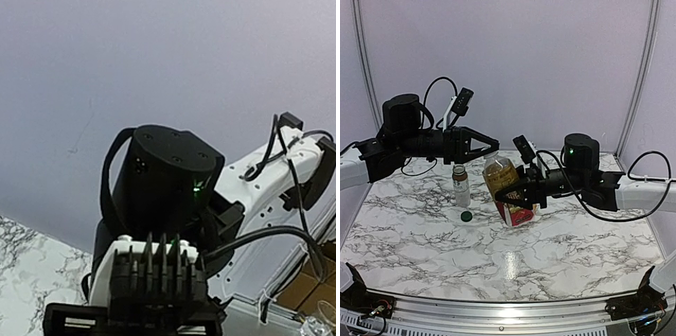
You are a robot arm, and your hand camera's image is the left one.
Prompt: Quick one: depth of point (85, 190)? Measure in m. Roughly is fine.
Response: 0.74

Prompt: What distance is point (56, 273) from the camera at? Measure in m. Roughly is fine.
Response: 0.63

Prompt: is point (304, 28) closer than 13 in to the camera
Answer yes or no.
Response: no

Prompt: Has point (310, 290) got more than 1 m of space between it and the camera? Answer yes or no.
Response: yes

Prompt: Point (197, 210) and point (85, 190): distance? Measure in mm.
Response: 529

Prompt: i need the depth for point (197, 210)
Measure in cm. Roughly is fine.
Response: 25

